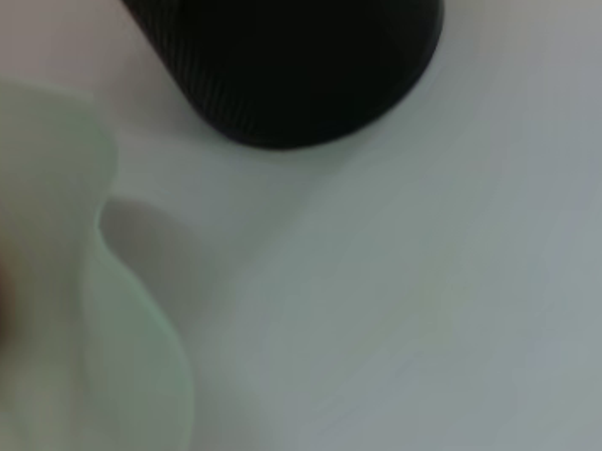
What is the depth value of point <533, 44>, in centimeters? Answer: 27.2
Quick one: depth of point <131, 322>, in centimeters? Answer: 21.8
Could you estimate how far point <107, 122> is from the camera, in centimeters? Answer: 30.2
